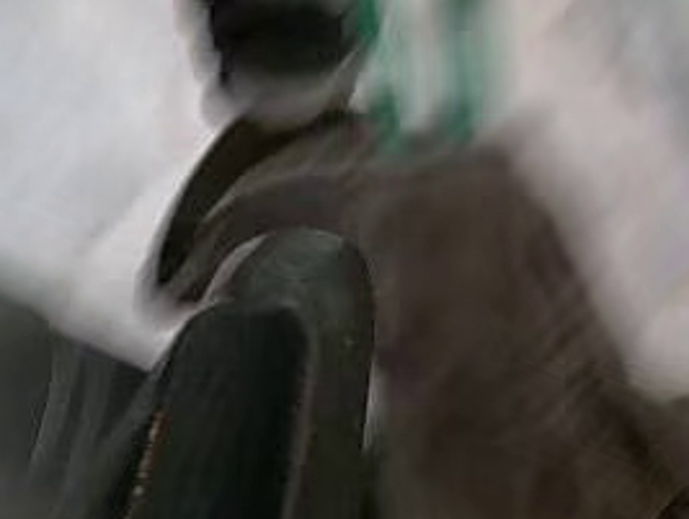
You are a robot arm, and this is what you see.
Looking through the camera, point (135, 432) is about 2.8 inches away.
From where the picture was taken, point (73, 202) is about 37.4 inches away.
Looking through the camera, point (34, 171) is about 38.2 inches away.
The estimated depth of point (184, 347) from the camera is 3.0 inches.
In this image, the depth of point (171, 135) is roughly 37.5 inches.
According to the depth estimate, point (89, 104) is 38.6 inches from the camera.
